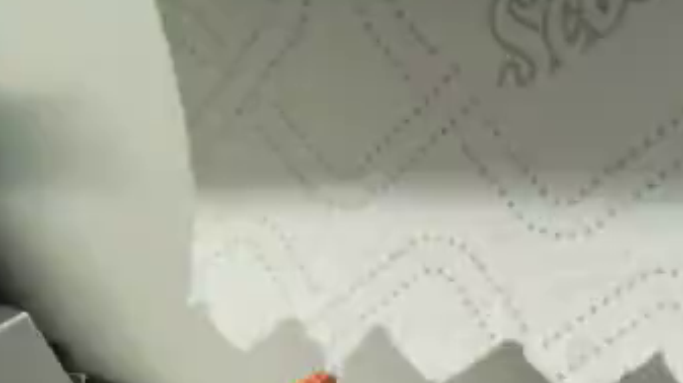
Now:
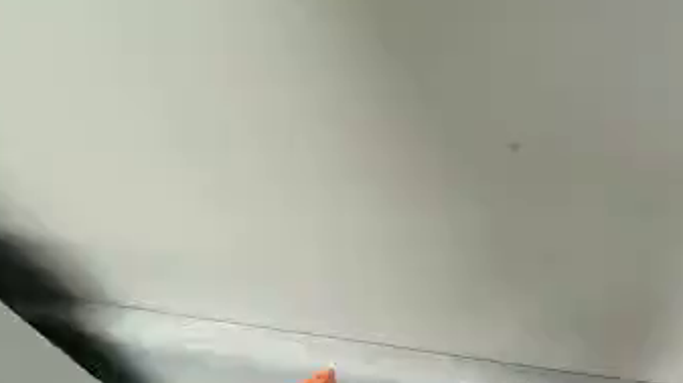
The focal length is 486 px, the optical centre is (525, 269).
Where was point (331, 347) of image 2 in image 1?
out of view
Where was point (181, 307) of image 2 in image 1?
out of view
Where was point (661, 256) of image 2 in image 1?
out of view
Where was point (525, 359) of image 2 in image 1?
out of view
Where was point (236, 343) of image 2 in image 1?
out of view
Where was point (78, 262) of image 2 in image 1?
out of view
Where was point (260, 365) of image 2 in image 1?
out of view
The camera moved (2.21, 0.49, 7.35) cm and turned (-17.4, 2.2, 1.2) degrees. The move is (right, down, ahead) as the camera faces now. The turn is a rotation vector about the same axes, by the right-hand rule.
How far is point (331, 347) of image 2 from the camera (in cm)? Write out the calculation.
In image 1: out of view, so can't triangulate
Depth by eye ~ 41.6 cm
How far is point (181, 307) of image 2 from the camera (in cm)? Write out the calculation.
In image 1: out of view, so can't triangulate
Depth by eye ~ 43.2 cm
